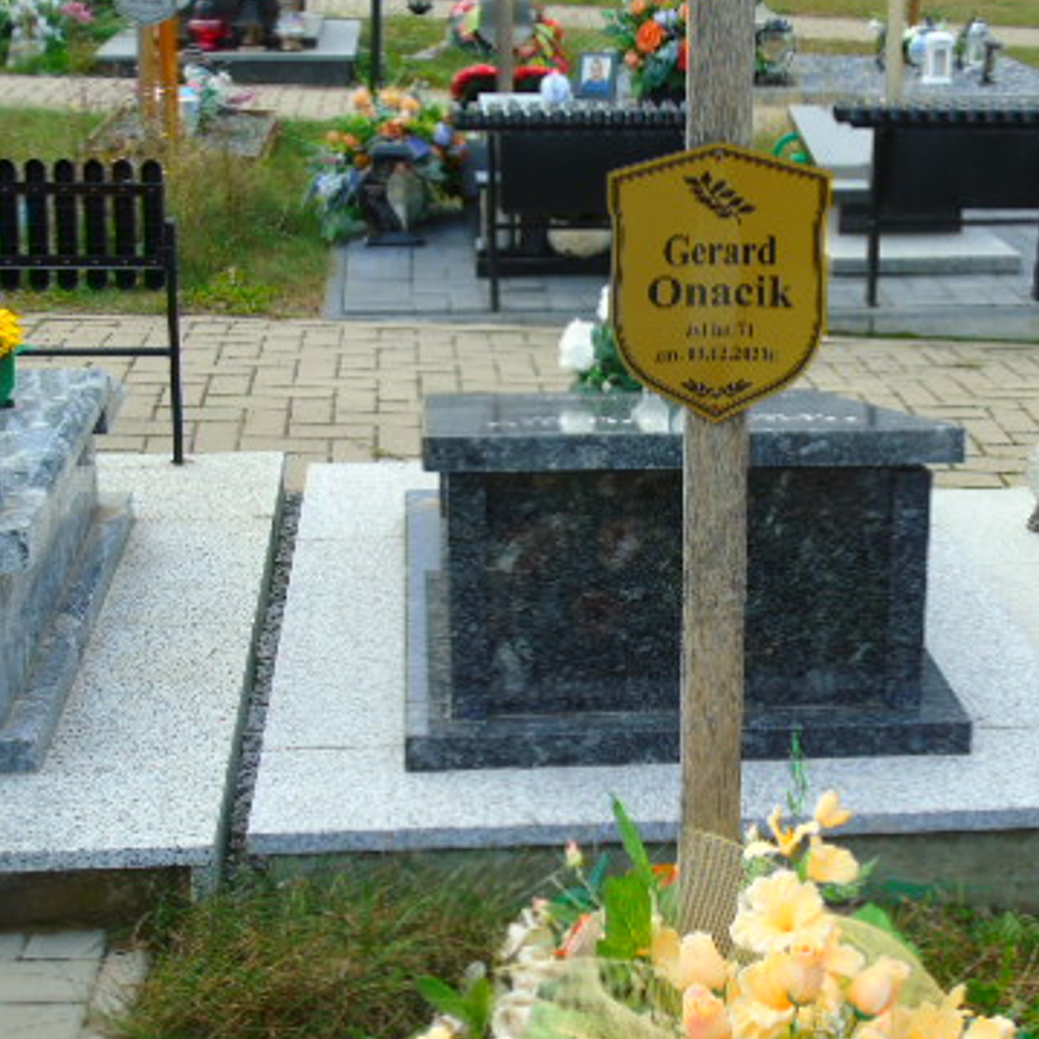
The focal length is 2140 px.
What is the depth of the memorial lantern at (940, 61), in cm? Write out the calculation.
Endpoints: (941, 29), (936, 86)
Real span ≈ 27.5 cm
Span in pixels = √((941 − 936)² + (86 − 29)²) = 57 px
Depth = focal length × real span / span in pixels = 2140 × 27.5 / 57 = 1032.5 cm
